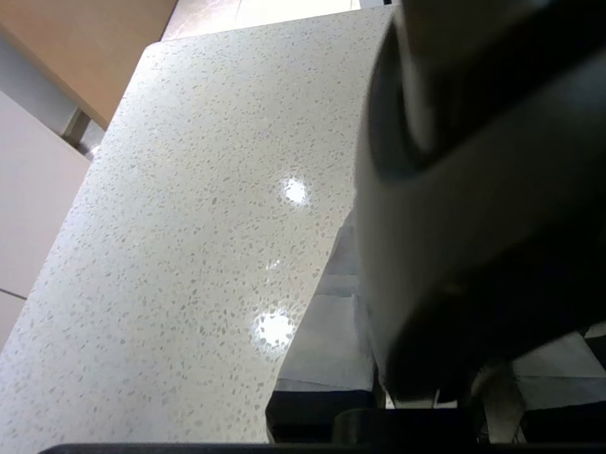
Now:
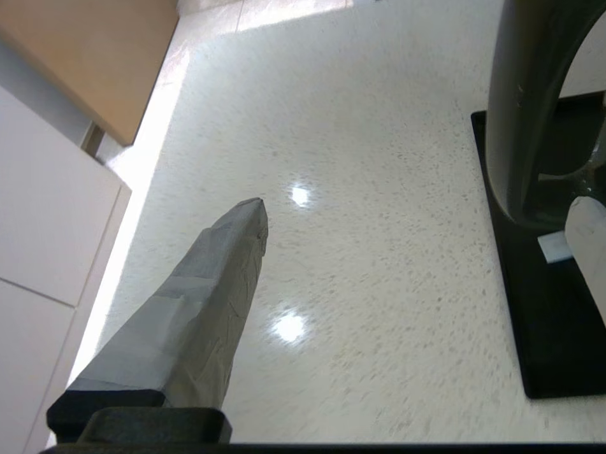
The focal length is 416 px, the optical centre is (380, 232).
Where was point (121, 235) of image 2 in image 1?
hidden
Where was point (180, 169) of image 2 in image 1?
[95, 211]
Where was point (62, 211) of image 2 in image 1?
[35, 204]
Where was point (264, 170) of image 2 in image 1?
[193, 223]
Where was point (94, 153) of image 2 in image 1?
[78, 140]
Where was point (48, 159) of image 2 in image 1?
[21, 148]
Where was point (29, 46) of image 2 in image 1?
[5, 24]
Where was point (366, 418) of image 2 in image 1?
out of view
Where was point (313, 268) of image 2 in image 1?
[233, 375]
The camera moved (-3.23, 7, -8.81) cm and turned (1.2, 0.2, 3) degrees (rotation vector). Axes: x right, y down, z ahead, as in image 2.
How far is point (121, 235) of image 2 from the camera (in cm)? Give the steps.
In image 1: hidden, so can't triangulate
Depth by eye: about 164.3 cm
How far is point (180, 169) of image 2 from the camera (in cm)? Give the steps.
In image 1: (95, 211)
Lens distortion: small
Without the rotation = (95, 211) rotated by (-1.2, -0.2, -3) degrees = (93, 235)
Parallax in x = 93 - 180 = -87 px
Pixels from centre = 93 - 380 = -287 px
Depth = (focal length * move right - pixels from centre * move ahead) / parallax = (416 * (-3.23) - (-287) * (-8.81)) / (-87) = (-1343.68 - 2528.47) / (-87) = -3872.15 / (-87) = 44.5 cm
